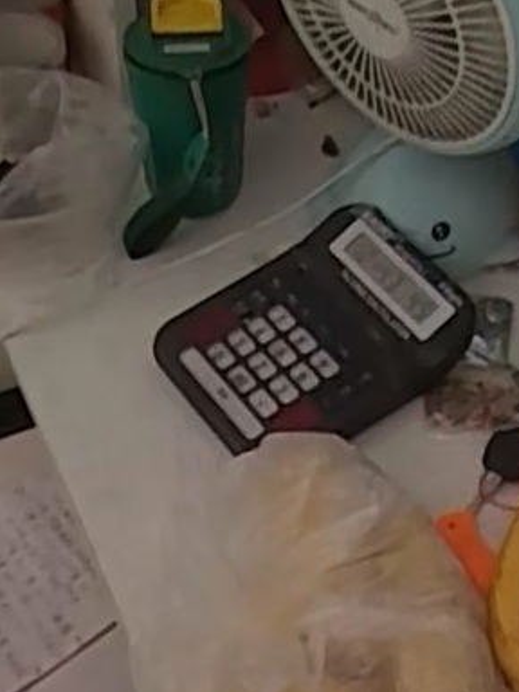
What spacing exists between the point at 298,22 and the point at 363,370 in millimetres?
238

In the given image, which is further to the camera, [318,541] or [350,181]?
[350,181]

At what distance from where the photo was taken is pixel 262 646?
0.557 meters

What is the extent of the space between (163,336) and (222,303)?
0.151ft

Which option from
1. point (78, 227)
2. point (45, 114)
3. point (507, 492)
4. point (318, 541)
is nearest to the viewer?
point (318, 541)

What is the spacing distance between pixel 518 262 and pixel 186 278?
24.6 cm

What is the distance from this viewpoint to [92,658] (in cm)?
70.8

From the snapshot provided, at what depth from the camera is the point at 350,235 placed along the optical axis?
76.9 centimetres

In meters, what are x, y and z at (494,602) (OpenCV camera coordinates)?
(0.123, 0.134, 0.573)

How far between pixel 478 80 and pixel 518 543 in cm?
26.1

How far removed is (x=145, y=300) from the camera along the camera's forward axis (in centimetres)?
77.0

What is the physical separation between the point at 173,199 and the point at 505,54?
0.911 feet

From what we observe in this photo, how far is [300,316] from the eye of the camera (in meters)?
0.740

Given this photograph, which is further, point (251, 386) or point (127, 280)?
point (127, 280)

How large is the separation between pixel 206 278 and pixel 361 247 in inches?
4.32

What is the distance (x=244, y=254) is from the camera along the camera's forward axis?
0.792 metres

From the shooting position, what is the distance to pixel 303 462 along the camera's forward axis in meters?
0.612

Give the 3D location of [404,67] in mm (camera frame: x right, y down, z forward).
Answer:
(87, -167, 660)

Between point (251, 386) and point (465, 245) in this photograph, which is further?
point (465, 245)

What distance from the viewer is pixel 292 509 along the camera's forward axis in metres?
0.603

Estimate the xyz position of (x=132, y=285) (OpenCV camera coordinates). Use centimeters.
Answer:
(-8.9, -4.3, 78.3)

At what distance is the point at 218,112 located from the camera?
0.767 meters

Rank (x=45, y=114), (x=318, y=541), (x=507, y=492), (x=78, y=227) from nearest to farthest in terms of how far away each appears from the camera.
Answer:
1. (x=318, y=541)
2. (x=507, y=492)
3. (x=78, y=227)
4. (x=45, y=114)
